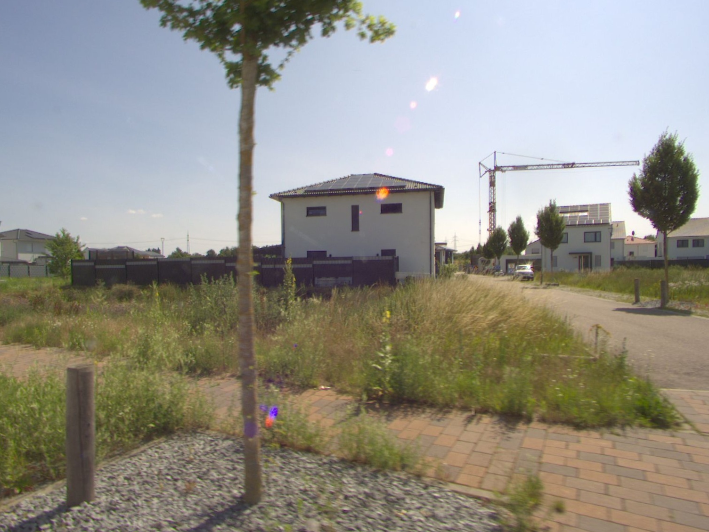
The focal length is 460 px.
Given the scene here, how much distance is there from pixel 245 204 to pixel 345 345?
4646 millimetres

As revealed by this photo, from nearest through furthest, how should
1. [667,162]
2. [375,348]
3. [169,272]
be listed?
1. [375,348]
2. [667,162]
3. [169,272]

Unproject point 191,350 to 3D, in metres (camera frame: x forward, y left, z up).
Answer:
(6.43, 2.33, -1.15)

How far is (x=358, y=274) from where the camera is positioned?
28459 millimetres

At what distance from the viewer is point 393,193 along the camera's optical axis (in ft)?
104

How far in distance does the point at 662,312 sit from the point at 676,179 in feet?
16.2

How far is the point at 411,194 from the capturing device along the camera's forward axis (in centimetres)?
3144

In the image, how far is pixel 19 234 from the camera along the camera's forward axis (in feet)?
223

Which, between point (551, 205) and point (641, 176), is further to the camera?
point (551, 205)

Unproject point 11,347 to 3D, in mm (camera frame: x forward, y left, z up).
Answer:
(8080, 6310, -1436)

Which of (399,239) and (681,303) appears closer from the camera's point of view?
(681,303)

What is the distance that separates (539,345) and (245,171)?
17.2ft

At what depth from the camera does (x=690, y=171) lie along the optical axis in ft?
55.5

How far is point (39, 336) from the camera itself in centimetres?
848

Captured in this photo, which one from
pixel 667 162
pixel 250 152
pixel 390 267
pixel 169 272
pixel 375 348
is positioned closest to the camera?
pixel 250 152

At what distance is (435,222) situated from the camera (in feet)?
102

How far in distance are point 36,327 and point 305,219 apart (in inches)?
952

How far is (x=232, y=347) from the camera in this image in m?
6.25

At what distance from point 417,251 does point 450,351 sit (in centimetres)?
2527

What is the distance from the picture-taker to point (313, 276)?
28.9m

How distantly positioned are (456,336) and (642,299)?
58.2 feet

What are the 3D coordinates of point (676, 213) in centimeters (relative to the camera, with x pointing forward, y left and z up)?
(1728, -1139, 178)
